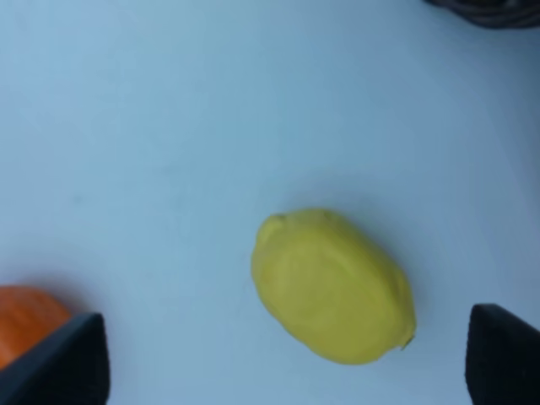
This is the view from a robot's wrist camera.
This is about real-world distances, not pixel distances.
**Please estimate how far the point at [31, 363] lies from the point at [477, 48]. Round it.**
About 0.26 meters, straight-line.

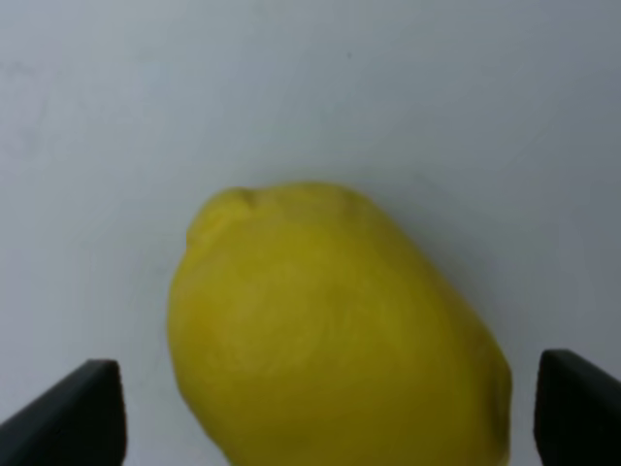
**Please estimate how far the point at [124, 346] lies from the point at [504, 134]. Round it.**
About 0.13 meters, straight-line.

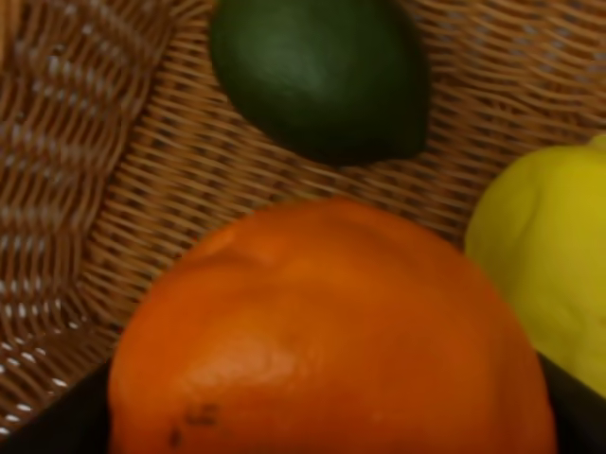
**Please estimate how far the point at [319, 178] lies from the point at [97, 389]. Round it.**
About 0.13 meters, straight-line.

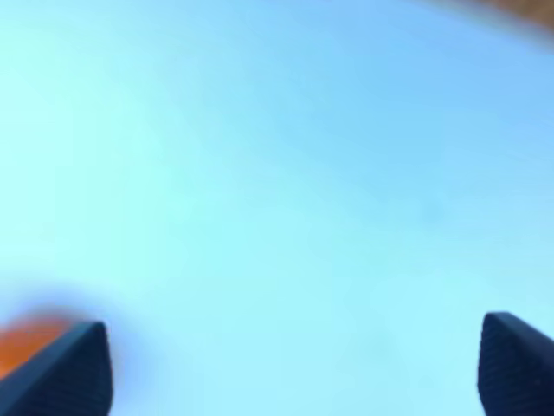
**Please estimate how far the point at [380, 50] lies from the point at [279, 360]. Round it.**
About 0.18 meters, straight-line.

